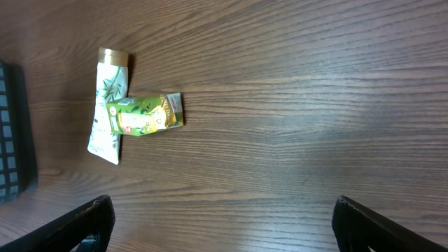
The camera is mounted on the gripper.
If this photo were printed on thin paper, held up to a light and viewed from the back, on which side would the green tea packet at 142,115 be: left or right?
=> Right.
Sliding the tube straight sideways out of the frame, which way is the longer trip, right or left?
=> Right.
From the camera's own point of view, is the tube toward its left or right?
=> Left.
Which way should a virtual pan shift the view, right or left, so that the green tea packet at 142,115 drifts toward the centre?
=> Left.
